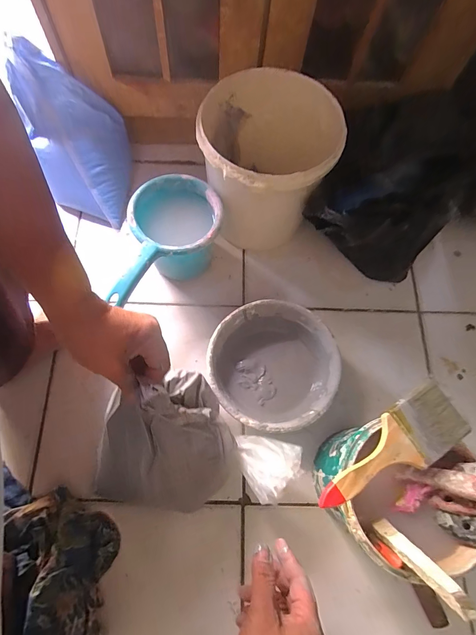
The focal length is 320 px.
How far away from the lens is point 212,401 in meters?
0.442

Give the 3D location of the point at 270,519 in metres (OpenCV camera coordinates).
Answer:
(0.048, 0.300, 0.458)

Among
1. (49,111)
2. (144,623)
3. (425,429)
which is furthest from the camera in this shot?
(49,111)

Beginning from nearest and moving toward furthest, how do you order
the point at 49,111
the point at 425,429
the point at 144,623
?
the point at 425,429 → the point at 144,623 → the point at 49,111

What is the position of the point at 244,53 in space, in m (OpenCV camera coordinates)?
(0.009, -0.428, 0.558)

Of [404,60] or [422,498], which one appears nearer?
[422,498]

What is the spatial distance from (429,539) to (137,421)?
356 mm

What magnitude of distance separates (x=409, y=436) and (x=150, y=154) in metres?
0.678

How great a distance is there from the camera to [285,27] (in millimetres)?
498

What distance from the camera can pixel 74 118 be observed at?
57.6 cm

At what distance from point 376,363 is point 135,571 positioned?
1.609 ft

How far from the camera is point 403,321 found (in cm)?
58.6

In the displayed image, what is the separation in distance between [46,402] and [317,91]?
640 millimetres

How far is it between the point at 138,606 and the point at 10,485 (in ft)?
0.833

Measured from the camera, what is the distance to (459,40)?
547mm

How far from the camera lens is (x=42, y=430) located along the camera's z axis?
480 mm

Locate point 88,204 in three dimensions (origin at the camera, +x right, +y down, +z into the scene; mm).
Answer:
(-281, -208, 604)

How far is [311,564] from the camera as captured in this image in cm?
44.2

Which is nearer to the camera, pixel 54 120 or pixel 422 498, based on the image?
pixel 422 498

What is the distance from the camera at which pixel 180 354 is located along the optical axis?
54.0cm

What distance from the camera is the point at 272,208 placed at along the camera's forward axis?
0.510 m

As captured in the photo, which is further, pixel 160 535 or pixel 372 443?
pixel 160 535
